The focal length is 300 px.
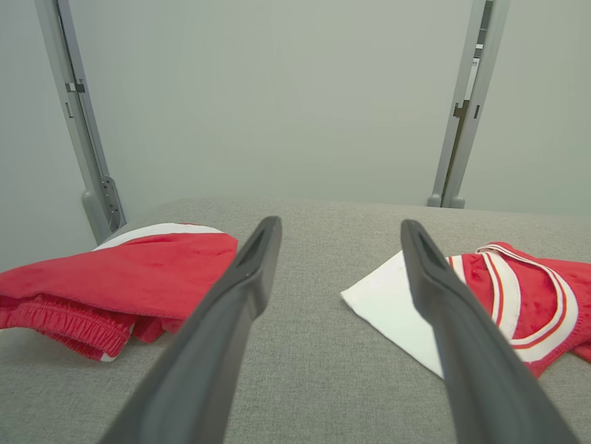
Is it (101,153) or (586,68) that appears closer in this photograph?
(586,68)

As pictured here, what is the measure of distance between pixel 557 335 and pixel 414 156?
25.74 inches

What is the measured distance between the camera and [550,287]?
258mm

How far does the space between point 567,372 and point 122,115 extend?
1037 millimetres

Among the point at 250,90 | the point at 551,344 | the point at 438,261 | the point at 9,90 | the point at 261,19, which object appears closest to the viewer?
the point at 438,261

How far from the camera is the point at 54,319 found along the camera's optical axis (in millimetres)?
234

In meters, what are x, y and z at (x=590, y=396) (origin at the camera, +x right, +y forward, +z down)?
(0.231, 0.205, 0.139)

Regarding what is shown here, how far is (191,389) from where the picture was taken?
0.060m

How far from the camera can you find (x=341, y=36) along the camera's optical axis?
27.39 inches

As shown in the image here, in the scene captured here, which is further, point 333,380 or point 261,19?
point 261,19

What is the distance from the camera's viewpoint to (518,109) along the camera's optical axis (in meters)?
0.704

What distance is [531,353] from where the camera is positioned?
224mm

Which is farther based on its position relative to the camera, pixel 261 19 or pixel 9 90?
pixel 261 19

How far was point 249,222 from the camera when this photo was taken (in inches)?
17.46

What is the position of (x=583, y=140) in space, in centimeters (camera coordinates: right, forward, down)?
(78.9, 70.9, -22.4)

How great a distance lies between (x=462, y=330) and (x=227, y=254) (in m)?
0.289

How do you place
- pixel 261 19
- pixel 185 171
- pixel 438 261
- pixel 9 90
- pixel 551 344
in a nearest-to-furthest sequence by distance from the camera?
1. pixel 438 261
2. pixel 551 344
3. pixel 9 90
4. pixel 261 19
5. pixel 185 171

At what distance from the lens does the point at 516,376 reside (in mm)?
52

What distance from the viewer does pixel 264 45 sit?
0.731 meters

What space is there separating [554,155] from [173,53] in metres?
1.055

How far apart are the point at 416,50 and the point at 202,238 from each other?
2.239 feet

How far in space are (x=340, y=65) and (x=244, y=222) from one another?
0.517 metres

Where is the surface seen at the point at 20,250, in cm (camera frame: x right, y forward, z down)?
(-56.1, 65.7, 5.8)
